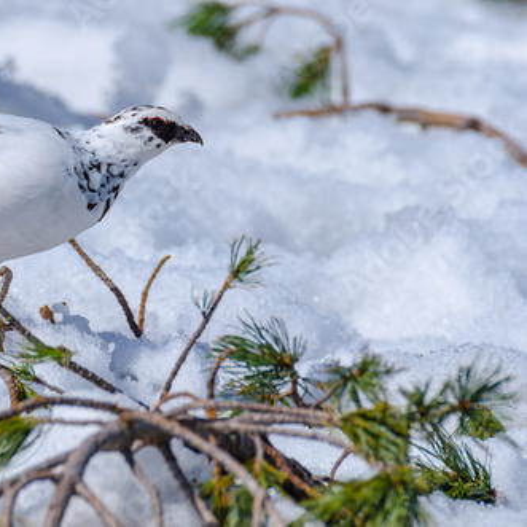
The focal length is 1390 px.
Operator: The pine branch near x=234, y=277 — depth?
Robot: It's about 0.869m away.
